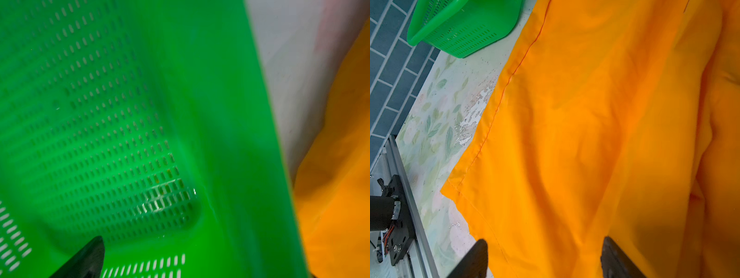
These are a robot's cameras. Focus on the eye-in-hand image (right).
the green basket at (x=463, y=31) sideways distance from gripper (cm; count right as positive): -13.3
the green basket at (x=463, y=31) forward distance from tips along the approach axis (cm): 30.4
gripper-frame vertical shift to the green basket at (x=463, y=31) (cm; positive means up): 11.5
